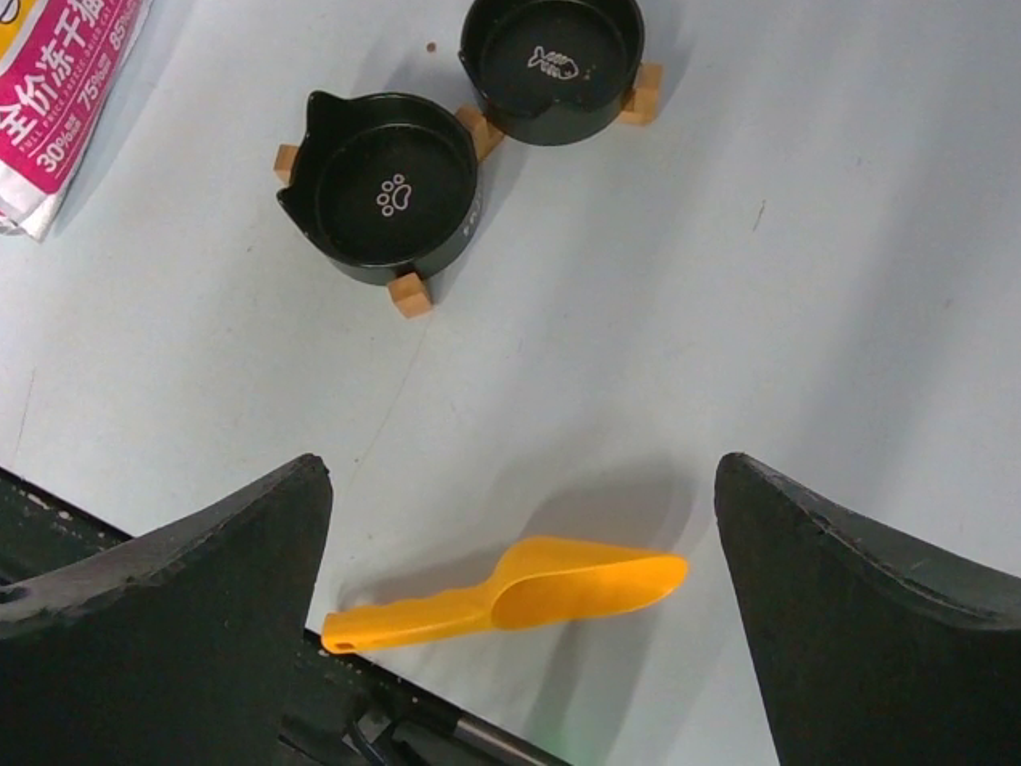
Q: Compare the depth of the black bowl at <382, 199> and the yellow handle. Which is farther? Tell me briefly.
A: The black bowl is the farther one.
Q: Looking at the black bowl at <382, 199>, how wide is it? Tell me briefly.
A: That'd be about 5.2 in.
